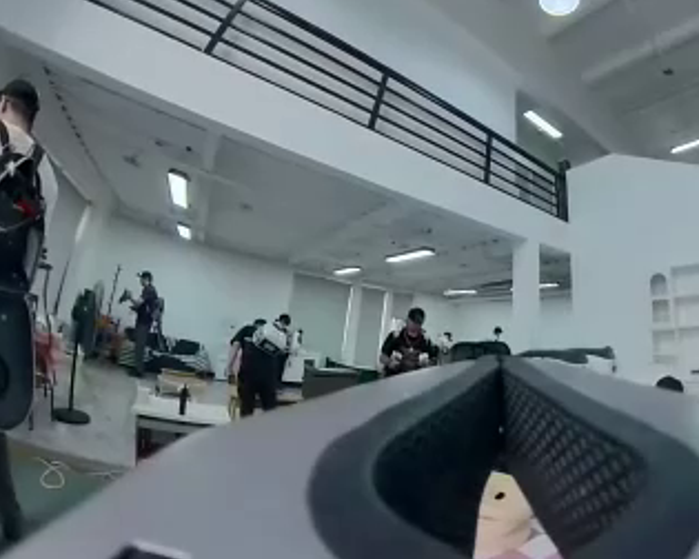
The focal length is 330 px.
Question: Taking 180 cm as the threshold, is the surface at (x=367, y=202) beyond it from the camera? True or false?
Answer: true

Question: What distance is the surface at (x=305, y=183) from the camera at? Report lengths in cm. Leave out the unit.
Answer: 366.8

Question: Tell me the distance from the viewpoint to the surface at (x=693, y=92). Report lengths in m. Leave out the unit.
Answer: 3.525

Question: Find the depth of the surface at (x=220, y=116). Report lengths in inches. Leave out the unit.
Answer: 92.3

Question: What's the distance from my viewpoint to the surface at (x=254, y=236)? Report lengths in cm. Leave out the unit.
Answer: 632.0

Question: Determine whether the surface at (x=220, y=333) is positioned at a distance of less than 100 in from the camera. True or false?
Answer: false

